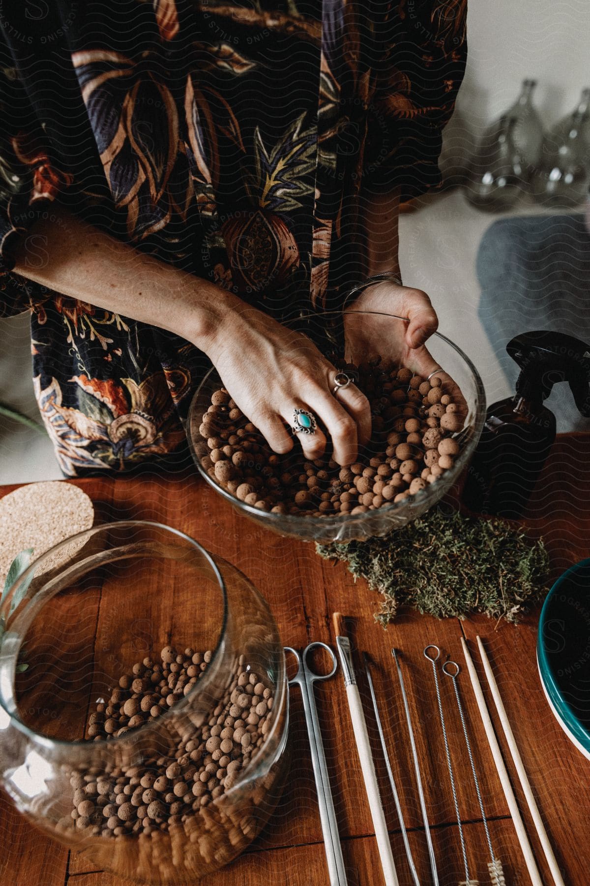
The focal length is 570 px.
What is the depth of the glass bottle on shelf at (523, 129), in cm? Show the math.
Opposite edges: (522, 83), (536, 167)
True size: about 11.1 cm
Size in pixels = sqrt((536 - 522)^2 + (167 - 83)^2) = 85 px
Distance = focal length * true size / size in pixels = 570 * 11.1 / 85 = 74.4 cm
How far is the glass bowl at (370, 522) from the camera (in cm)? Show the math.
Opposite edges: (186, 419), (485, 419)
True size: about 20.3 cm
Size in pixels = 485 - 186 = 299 px
Distance = focal length * true size / size in pixels = 570 * 20.3 / 299 = 38.7 cm
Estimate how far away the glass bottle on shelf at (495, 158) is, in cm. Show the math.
Opposite edges: (514, 116), (486, 212)
True size: about 13.9 cm
Size in pixels = sqrt((514 - 486)^2 + (212 - 116)^2) = 100 px
Distance = focal length * true size / size in pixels = 570 * 13.9 / 100 = 79.2 cm
